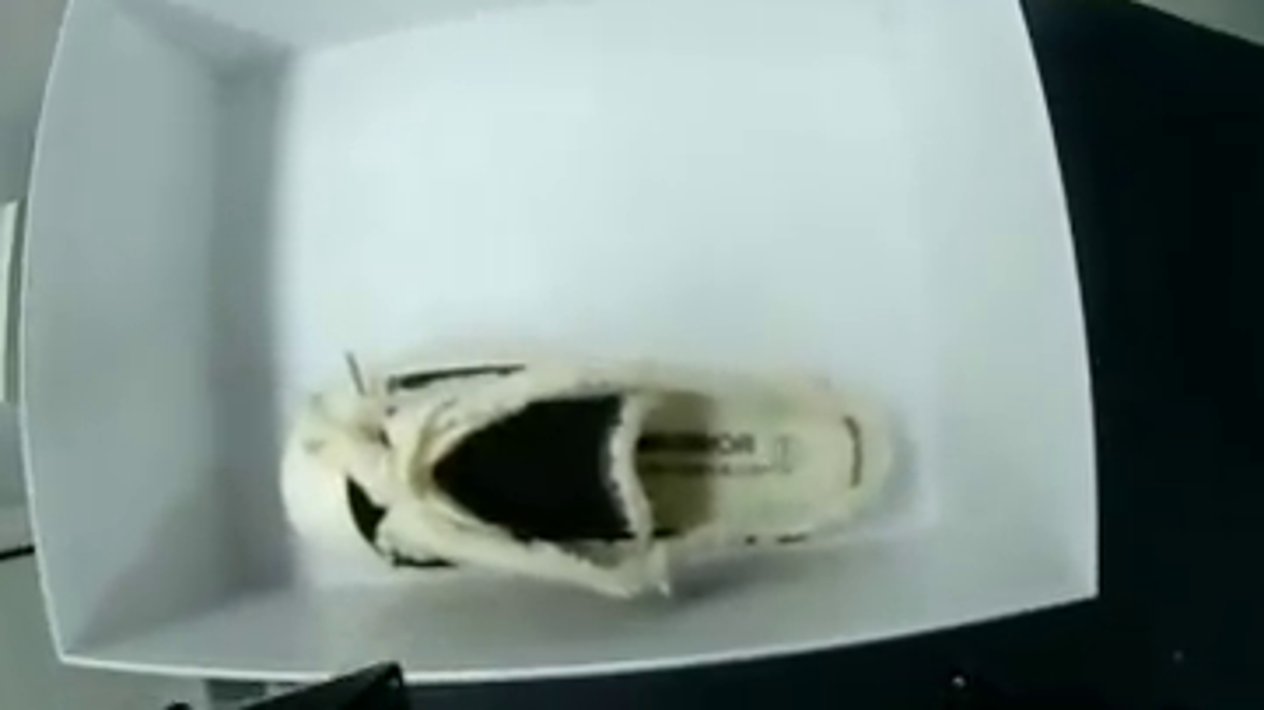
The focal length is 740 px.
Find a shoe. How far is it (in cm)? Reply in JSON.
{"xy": [586, 473], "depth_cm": 27.7}
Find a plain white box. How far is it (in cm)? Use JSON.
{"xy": [656, 85], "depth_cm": 33.9}
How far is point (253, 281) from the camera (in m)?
0.340
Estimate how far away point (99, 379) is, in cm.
24.6
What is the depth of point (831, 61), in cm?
34.0
